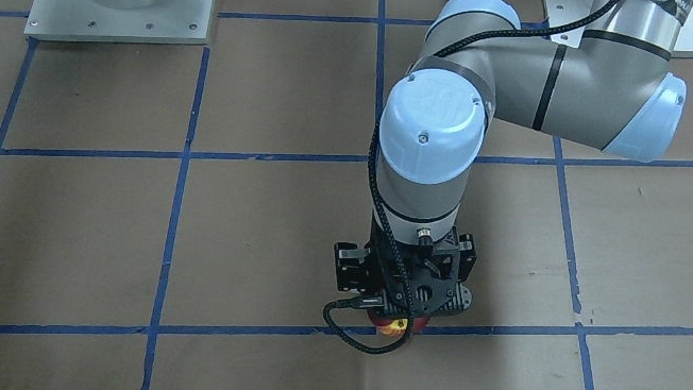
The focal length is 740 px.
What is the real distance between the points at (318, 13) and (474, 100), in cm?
62.3
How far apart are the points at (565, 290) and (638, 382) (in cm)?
13.4
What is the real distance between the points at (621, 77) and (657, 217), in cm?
39.5
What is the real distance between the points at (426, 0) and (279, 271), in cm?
48.6
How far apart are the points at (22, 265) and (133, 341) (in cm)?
17.3
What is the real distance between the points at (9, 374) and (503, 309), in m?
0.55
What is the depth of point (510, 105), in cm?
60.9
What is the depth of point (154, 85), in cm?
101.4
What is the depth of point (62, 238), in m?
0.90
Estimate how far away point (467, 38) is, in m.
0.60
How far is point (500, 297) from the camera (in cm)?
88.0
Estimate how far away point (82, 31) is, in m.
1.04
